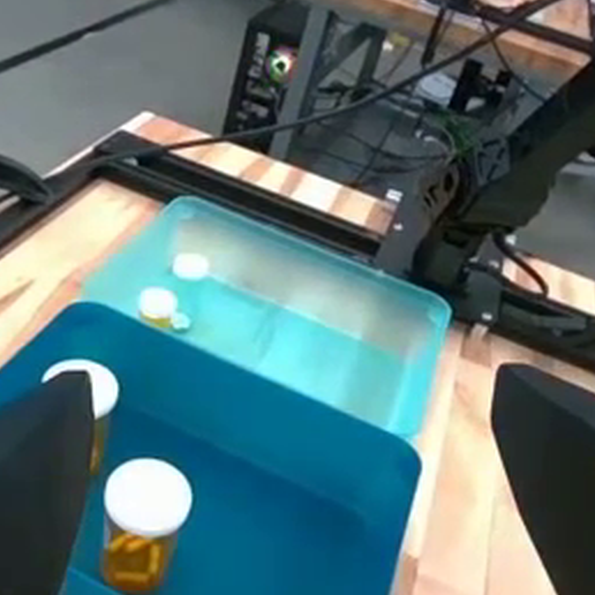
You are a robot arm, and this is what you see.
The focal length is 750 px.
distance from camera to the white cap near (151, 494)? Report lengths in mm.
399 mm
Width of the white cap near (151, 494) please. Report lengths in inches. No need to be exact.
2 in
